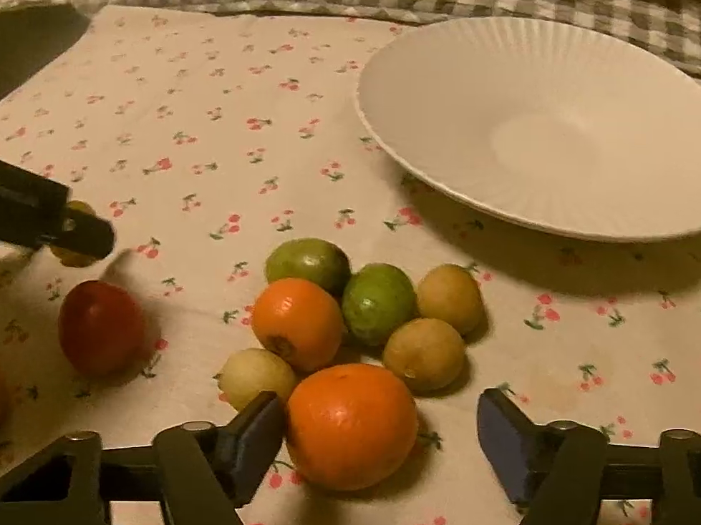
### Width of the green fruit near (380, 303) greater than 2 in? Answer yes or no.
no

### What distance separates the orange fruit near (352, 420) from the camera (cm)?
Around 15.1 cm.

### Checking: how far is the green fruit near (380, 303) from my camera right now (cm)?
It's 19.5 cm away.

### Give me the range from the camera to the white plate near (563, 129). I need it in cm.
About 29.9 cm from the camera.

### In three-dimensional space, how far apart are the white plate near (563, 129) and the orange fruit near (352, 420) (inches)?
Roughly 9.0 in in a straight line.

